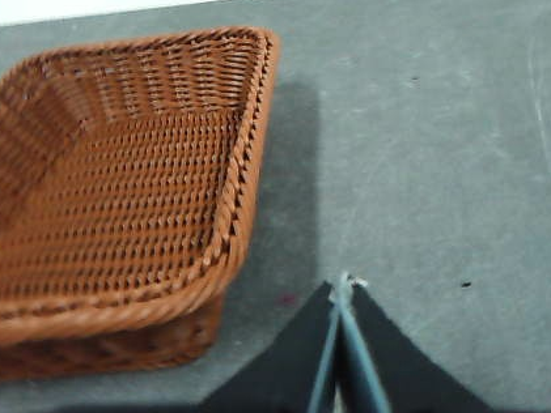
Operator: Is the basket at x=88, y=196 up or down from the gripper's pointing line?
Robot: down
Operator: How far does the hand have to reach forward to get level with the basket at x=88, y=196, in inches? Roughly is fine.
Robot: 9 inches
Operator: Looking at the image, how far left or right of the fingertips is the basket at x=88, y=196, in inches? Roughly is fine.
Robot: 6 inches to the left
